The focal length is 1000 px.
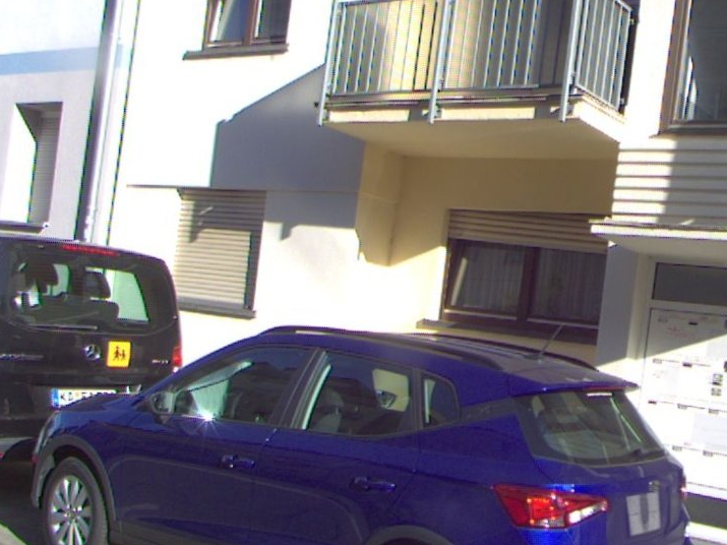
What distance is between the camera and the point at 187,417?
5597 millimetres

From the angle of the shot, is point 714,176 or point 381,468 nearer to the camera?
point 381,468

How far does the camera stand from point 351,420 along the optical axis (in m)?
5.14

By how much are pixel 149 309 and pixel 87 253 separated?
4448mm

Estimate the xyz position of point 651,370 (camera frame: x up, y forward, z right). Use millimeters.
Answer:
(-778, 8062, 2388)

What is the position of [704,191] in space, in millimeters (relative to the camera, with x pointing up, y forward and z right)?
(630, 7770, 2718)

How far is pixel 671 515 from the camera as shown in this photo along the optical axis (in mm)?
4559

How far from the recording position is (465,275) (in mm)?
10916

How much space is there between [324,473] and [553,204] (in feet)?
17.2

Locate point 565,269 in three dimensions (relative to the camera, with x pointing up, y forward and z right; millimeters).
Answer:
(34, 9737, 1992)

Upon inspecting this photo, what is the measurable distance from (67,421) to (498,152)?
4857mm

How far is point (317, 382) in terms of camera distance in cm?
512

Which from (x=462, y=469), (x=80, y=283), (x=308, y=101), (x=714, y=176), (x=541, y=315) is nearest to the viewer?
(x=462, y=469)

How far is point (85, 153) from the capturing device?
12.8m

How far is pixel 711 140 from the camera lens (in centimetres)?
776

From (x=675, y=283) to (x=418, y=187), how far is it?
3.06m

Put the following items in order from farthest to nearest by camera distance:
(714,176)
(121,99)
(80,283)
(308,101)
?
(121,99), (308,101), (80,283), (714,176)

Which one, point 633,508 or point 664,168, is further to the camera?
point 664,168

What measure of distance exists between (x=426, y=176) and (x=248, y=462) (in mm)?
5785

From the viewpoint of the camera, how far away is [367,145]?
10.1 m

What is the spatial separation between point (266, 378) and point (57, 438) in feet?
5.27

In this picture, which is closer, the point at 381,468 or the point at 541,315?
the point at 381,468

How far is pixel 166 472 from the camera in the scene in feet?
18.0
